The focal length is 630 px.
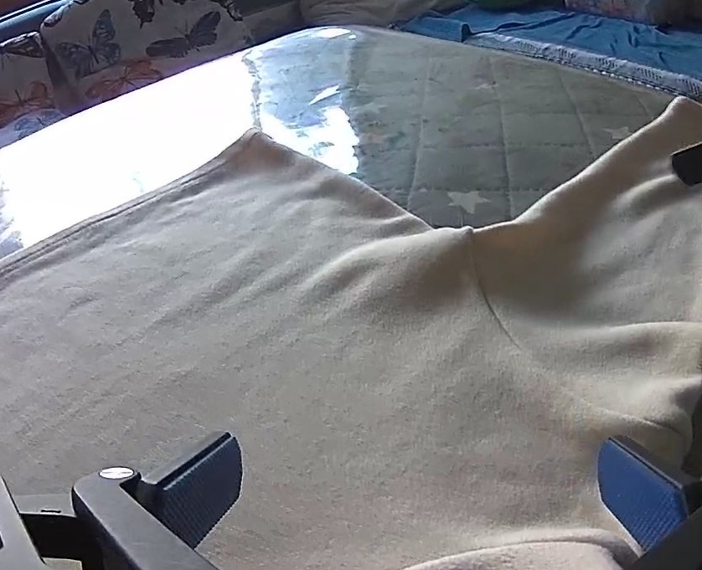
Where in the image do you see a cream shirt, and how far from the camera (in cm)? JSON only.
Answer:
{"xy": [249, 330], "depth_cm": 23.9}

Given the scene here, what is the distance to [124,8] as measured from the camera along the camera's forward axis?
5.454 ft

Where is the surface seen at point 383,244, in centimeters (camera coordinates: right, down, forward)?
(1.4, -1.7, 26.4)

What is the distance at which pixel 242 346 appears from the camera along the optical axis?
0.231m

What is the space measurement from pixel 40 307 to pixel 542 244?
236 millimetres

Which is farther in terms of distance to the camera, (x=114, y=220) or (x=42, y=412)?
(x=114, y=220)

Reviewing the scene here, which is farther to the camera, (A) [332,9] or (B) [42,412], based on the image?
(A) [332,9]

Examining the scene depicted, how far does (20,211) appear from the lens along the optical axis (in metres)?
0.402

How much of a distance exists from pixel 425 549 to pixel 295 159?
0.802 feet

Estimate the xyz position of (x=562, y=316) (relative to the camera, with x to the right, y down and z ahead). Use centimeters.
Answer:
(7.8, 1.2, 21.9)

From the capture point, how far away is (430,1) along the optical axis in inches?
80.25

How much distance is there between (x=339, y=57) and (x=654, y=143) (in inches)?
13.46

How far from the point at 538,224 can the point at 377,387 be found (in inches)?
4.19

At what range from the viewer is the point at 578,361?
192 millimetres

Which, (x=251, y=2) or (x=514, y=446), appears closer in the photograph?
(x=514, y=446)

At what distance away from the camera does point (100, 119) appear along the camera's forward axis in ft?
1.783

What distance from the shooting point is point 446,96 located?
43.9 cm

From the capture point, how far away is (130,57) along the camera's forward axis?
1701 mm
